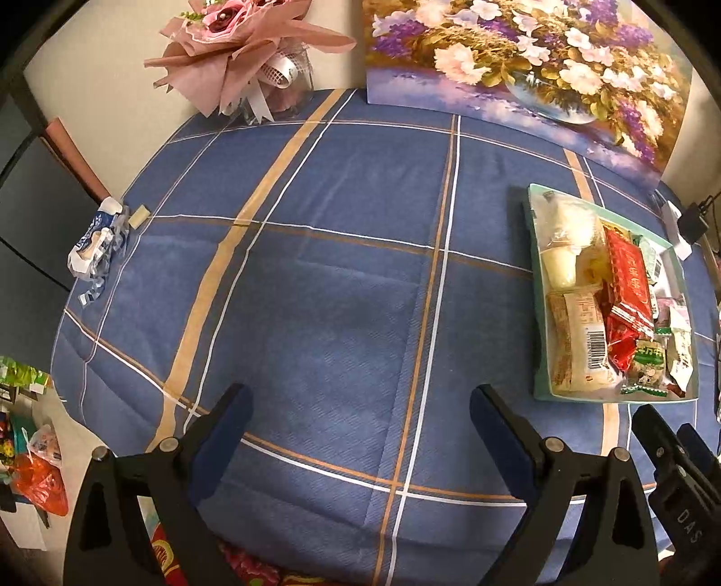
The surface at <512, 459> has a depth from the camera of 6.9 cm.
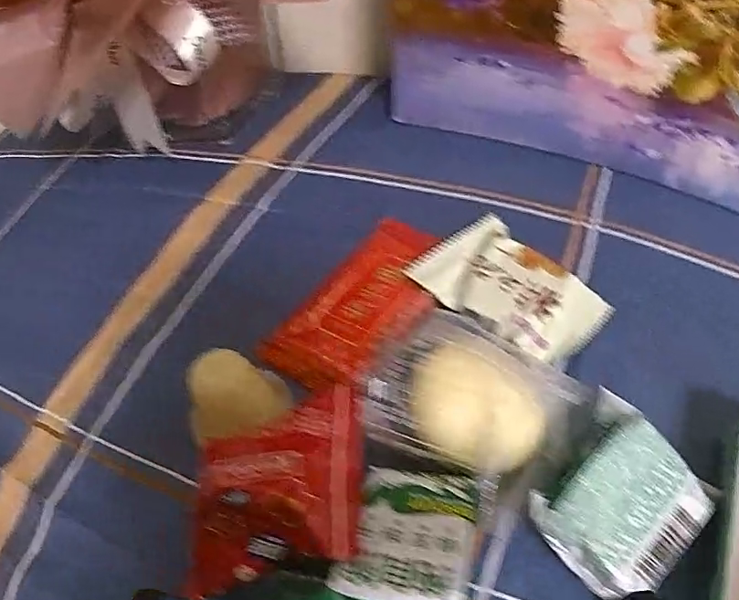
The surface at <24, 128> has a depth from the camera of 32.4 cm.
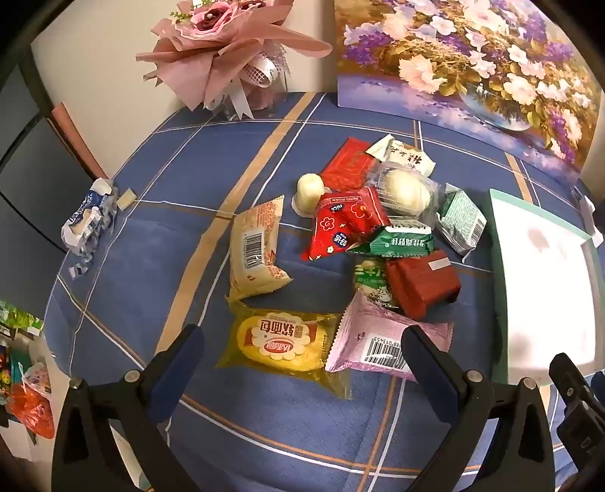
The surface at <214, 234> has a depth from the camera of 26.2 cm.
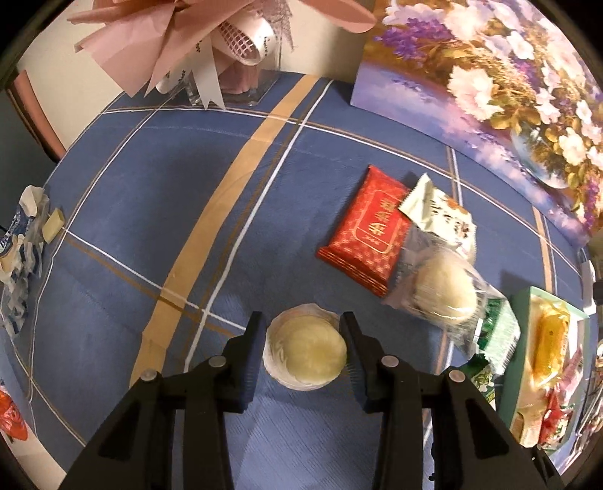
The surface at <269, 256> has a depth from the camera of 17.7 cm.
